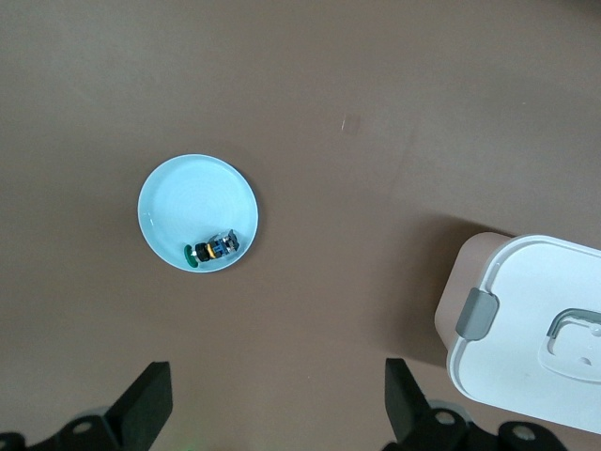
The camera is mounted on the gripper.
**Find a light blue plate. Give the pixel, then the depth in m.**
(x=187, y=203), 0.573 meters

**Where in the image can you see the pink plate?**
Pink plate not found.

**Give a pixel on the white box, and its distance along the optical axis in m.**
(x=535, y=337), 0.452 meters

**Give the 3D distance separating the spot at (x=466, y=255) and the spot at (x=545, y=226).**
Roughly 0.159 meters.

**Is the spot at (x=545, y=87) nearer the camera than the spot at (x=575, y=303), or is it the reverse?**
The spot at (x=575, y=303).

